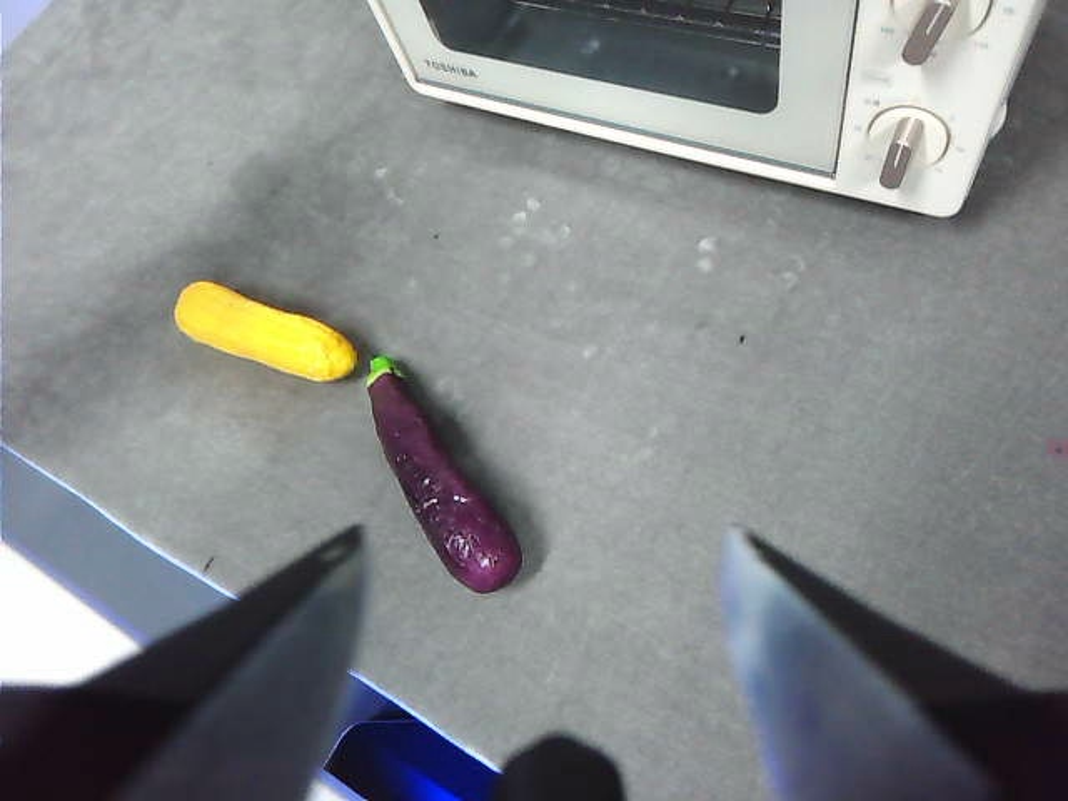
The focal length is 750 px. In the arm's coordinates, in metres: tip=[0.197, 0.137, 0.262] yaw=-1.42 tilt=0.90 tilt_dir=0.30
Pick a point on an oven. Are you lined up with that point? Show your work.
Oven: pixel (818, 82)
Where the gripper would land if lowered vertically: (643, 719)
Offset right in the picture ≈ 0.106 m
Offset up in the picture ≈ 0.267 m
Picture right, in the arm's axes = (cos(yaw), sin(yaw)) = (cos(-1.42), sin(-1.42)) = (0.150, -0.989)
Picture up, in the arm's axes = (-sin(yaw), cos(yaw)) = (0.989, 0.150)
Move = offset right × picture right + offset up × picture up = 0.106 × (0.150, -0.989) + 0.267 × (0.989, 0.150) = (0.280, -0.065) m
New position = tip + move = (0.197, 0.137) + (0.280, -0.065) = (0.477, 0.072) m
Distance to move = √(0.280² + (-0.065)²) = 0.287 m
Lined up (within 0.02 m)? 0.287 ≥ 0.02, so no
